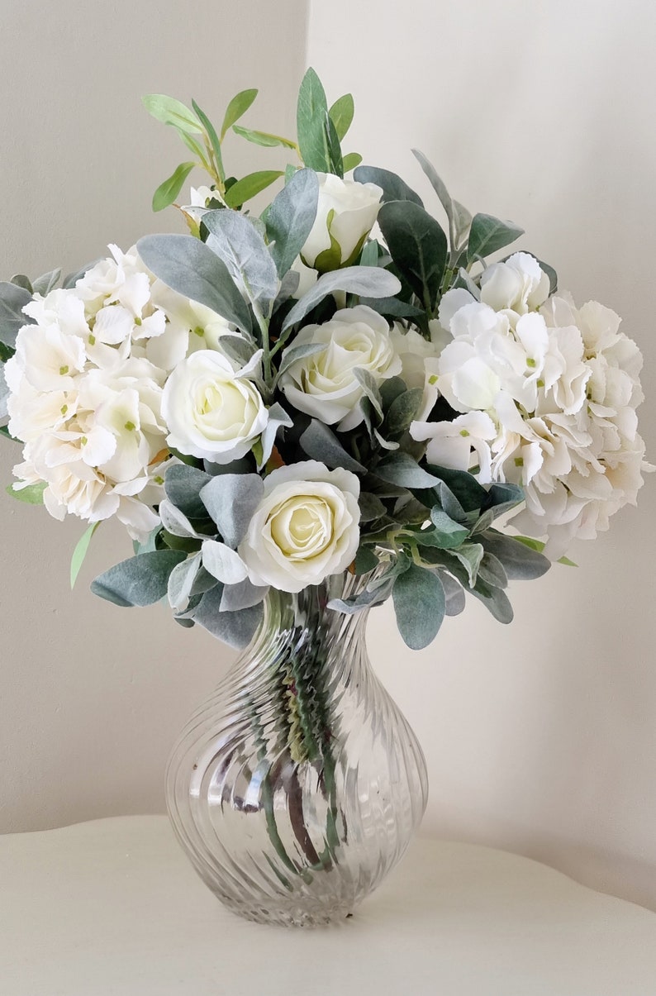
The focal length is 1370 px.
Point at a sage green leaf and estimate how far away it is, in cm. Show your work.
Pixel: (345, 283)
Edge pixels: (285, 319), (392, 273)
Apparent span = sqrt((392 - 285)^2 + (319 - 273)^2) = 116 px
Actual span: about 6.5 cm
Depth = focal length * actual span / apparent span = 1370 * 6.5 / 116 = 76.8 cm
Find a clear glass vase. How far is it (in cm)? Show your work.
Pixel: (297, 768)
Edge pixels: (280, 921), (327, 579)
Apparent span = sqrt((327 - 280)^2 + (921 - 579)^2) = 345 px
Actual span: about 23.1 cm
Depth = focal length * actual span / apparent span = 1370 * 23.1 / 345 = 91.7 cm
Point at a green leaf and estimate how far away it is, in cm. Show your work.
Pixel: (195, 274)
Edge pixels: (144, 236), (250, 316)
Apparent span = sqrt((250 - 144)^2 + (316 - 236)^2) = 133 px
Actual span: about 7.6 cm
Depth = focal length * actual span / apparent span = 1370 * 7.6 / 133 = 78.3 cm
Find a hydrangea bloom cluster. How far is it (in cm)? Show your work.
Pixel: (539, 402)
Edge pixels: (485, 271), (596, 534)
Apparent span = sqrt((596 - 485)^2 + (534 - 271)^2) = 285 px
Actual span: about 17.0 cm
Depth = focal length * actual span / apparent span = 1370 * 17.0 / 285 = 81.7 cm
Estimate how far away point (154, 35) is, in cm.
115.1
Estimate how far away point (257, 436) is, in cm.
79.3
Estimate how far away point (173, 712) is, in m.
1.234
